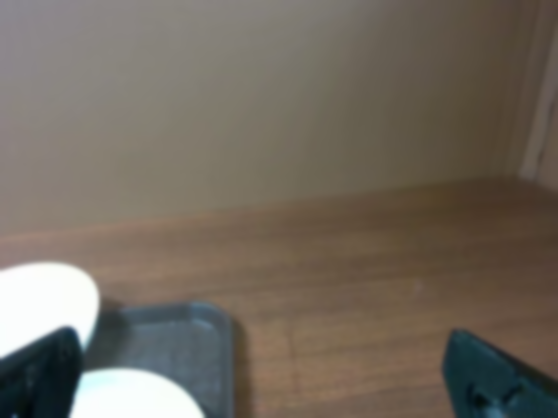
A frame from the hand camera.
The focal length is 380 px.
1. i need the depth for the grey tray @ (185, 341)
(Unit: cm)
36cm
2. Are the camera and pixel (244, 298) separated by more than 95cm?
No
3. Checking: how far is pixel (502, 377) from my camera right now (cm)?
7cm
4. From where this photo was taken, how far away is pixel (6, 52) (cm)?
48cm
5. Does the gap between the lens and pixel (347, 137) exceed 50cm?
Yes
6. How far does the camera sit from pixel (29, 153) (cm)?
54cm
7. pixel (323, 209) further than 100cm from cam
No
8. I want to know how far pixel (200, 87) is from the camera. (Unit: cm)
54cm
